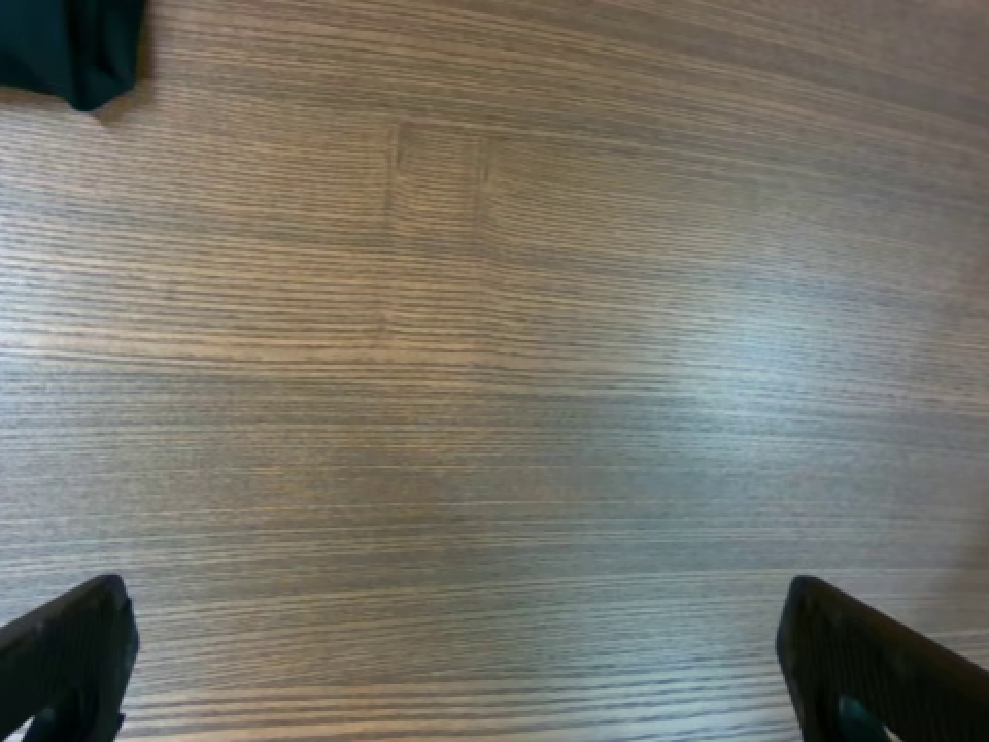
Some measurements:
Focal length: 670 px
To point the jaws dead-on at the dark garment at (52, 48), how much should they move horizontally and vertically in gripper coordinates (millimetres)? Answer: left 121; up 72
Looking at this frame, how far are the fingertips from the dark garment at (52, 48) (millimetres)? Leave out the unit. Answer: 204
